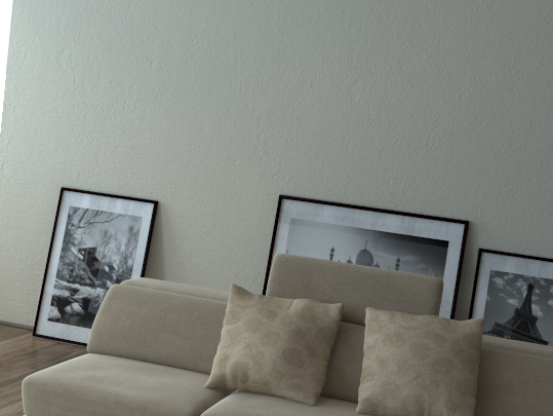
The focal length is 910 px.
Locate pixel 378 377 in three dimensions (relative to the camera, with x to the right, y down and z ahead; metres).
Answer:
(0.42, 0.70, 3.72)

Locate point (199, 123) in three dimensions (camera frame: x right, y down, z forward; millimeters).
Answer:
(-489, -536, 5846)

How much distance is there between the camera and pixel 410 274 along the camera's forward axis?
402 centimetres

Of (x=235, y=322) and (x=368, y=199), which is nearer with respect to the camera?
(x=235, y=322)

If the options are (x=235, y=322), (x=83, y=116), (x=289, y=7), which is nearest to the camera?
(x=235, y=322)

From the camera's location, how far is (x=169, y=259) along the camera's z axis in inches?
234

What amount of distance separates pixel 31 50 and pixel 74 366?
2.94m

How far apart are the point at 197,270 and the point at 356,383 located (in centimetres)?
221

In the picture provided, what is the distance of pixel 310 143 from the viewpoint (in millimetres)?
5634

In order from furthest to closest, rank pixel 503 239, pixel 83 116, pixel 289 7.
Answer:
1. pixel 83 116
2. pixel 289 7
3. pixel 503 239

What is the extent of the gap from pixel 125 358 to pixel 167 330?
9.2 inches

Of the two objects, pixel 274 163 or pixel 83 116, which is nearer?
pixel 274 163

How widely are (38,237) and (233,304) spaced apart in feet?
8.55

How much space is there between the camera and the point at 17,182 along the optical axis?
6.25 m

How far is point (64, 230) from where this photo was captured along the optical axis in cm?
608

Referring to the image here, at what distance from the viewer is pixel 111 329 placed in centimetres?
422

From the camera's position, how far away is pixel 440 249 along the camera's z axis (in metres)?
5.36

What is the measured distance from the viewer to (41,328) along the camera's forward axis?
19.8 feet

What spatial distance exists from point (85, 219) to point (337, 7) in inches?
84.0

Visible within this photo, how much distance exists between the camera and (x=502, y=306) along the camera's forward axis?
5245mm

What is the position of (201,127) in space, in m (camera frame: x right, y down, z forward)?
(-0.48, -0.51, 5.84)

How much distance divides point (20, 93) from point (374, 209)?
2.55 m

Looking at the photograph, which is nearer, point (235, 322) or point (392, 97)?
point (235, 322)
